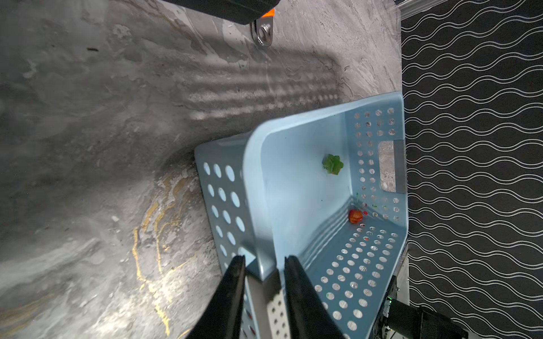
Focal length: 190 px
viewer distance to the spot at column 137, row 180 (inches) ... 4.9
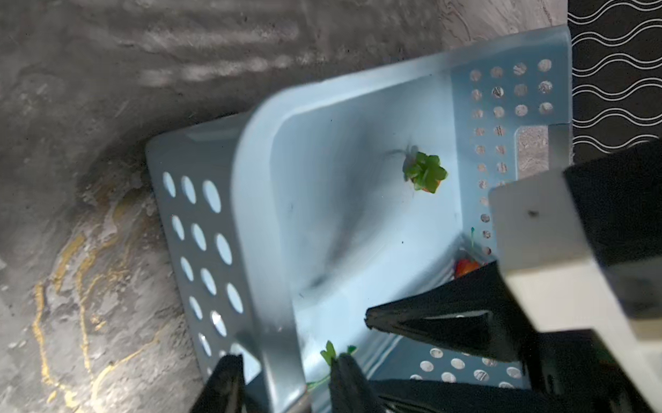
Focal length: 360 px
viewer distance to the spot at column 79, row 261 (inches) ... 4.7
